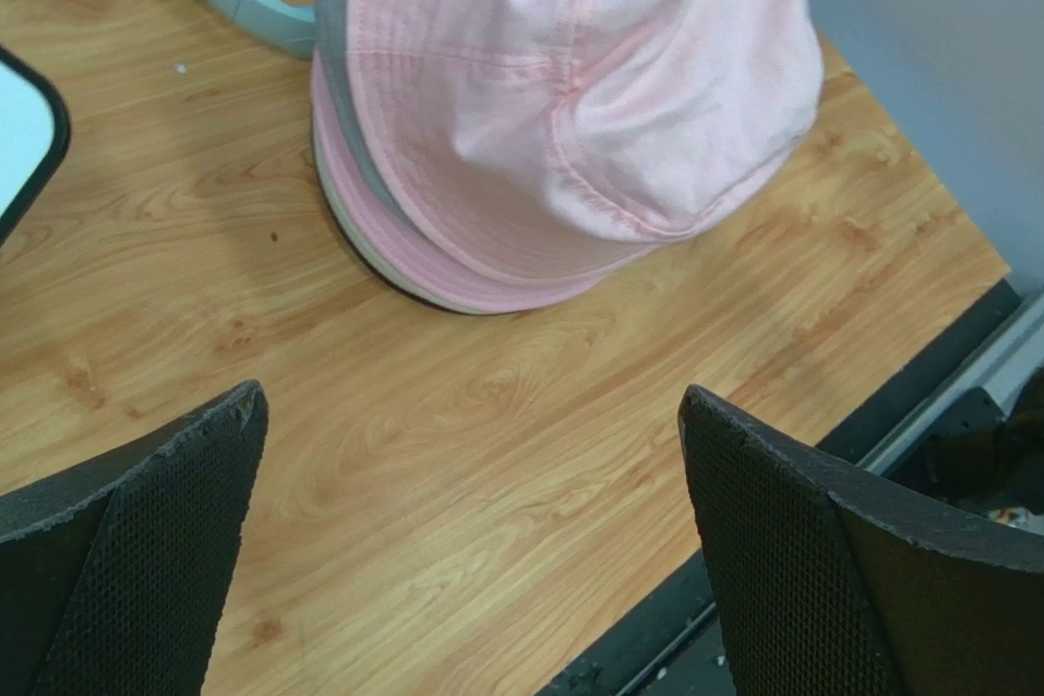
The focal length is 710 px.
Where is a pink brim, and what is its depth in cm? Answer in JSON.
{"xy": [467, 290], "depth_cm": 43.1}
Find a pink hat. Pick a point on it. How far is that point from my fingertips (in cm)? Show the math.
Where the fingertips would meet: pixel (471, 400), depth ≈ 14.9 cm
Pink hat: pixel (583, 61), depth ≈ 26.7 cm
Ahead = object depth − fingertip depth = 26.7 − 14.9 = 11.8 cm
Right of the fingertips ≈ 4.2 cm
Down from the fingertips ≈ -11.3 cm
Distance = √(ahead² + right² + down²) = √(11.8² + 4.2² + (-11.3)²) = 16.9 cm
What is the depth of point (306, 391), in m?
0.437
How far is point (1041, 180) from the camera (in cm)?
69.6
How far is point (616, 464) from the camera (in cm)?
48.6
